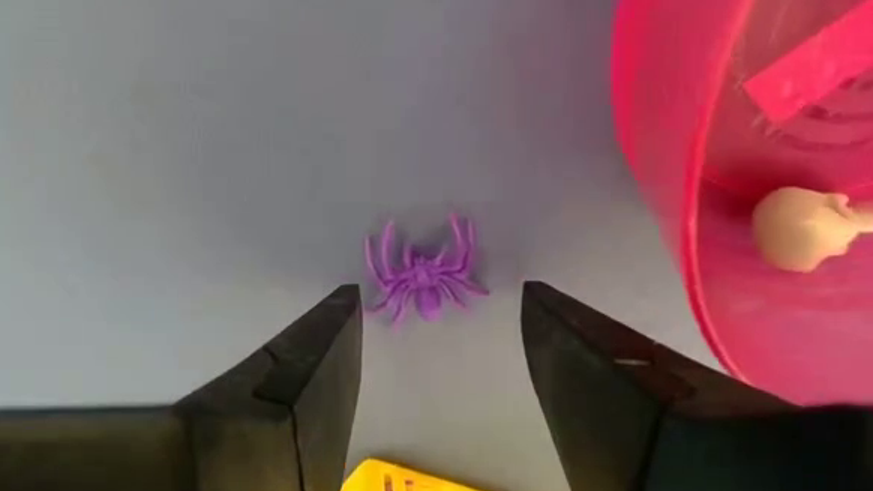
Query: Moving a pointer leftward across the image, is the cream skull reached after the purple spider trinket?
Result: No.
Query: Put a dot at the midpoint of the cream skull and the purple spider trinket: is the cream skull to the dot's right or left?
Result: Right.
